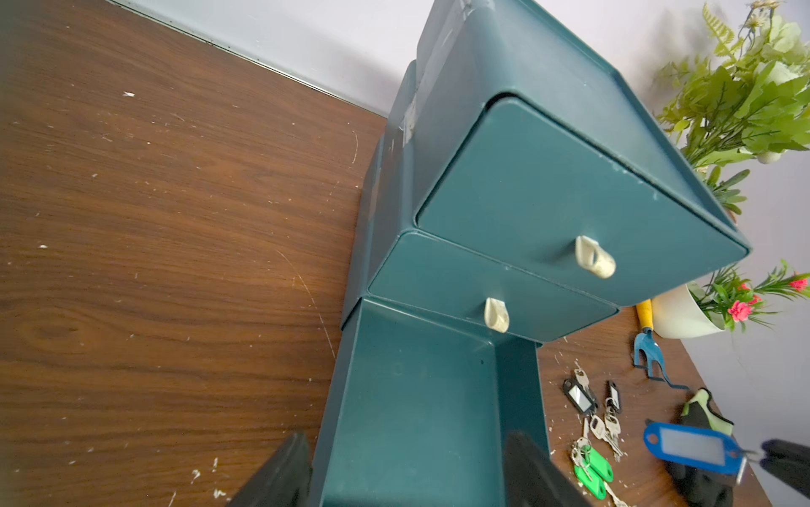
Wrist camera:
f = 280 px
The depth at the drawer at (437, 277) is 8 inches.
Relative to the gripper, the drawer at (437, 277) is on the right.
